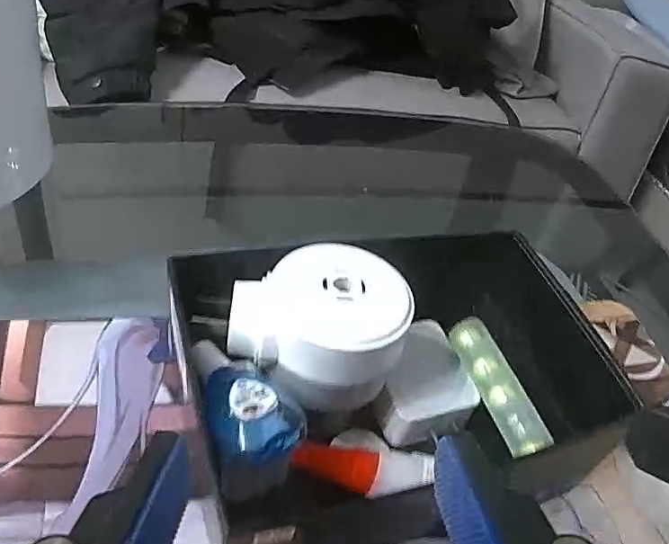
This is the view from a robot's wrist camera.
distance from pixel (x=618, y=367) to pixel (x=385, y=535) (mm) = 121
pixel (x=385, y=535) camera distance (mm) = 180
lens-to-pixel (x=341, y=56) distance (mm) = 766
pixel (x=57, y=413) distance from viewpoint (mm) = 226
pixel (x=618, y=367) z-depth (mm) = 212
